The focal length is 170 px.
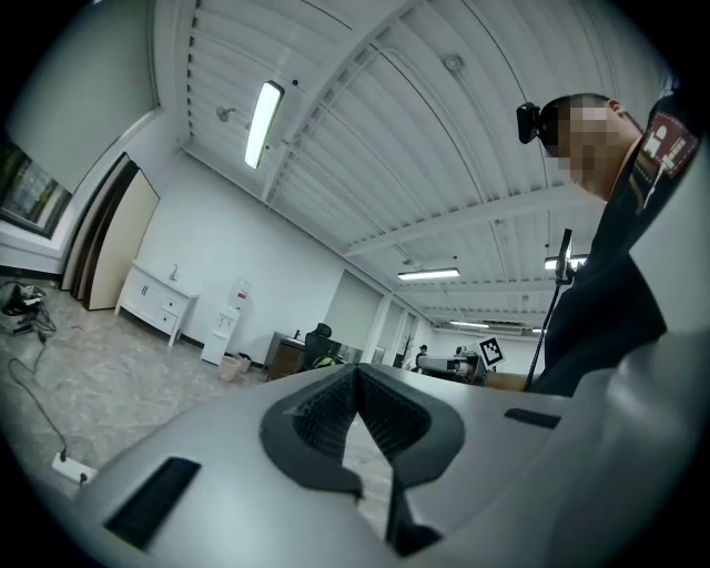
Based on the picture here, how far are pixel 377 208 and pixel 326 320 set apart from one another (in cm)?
252.6

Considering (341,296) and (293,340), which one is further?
(341,296)

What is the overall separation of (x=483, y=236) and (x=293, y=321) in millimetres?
3484

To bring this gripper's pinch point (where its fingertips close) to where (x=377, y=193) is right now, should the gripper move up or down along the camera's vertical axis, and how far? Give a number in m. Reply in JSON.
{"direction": "up", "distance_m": 1.247}

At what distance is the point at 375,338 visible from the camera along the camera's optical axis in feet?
14.398

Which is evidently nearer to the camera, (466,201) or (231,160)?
(466,201)

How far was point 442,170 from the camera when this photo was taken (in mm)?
1427

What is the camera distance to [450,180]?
1484 millimetres

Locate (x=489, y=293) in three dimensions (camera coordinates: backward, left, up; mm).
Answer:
(-2877, -2678, -195)

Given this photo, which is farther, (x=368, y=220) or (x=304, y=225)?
(x=304, y=225)

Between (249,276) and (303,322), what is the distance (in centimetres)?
134.3

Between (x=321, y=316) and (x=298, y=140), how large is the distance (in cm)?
306.5

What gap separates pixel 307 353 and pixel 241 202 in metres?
2.867

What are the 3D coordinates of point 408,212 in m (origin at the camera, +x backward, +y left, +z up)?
(-2.158, -0.708, 0.989)

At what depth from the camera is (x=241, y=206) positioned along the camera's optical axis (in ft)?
8.299

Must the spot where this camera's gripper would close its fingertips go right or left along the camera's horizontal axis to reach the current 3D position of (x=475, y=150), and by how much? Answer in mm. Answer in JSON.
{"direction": "right", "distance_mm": 1063}

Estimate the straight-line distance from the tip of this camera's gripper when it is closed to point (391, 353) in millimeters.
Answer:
5151

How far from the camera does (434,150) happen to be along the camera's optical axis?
4.158 feet

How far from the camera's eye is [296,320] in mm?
3132

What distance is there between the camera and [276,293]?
292.3 centimetres

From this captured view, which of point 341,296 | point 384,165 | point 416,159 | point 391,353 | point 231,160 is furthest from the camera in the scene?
point 391,353

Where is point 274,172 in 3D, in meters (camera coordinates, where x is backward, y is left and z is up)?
(-1.920, 1.144, 1.539)

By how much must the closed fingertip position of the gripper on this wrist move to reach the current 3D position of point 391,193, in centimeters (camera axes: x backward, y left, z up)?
(-185.7, -41.9, 120.9)

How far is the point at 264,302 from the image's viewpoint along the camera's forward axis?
277.8 cm

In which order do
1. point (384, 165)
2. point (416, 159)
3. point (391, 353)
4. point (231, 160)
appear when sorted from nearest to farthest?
point (416, 159) → point (384, 165) → point (231, 160) → point (391, 353)

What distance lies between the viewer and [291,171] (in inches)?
82.44

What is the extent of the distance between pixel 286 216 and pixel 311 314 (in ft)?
6.492
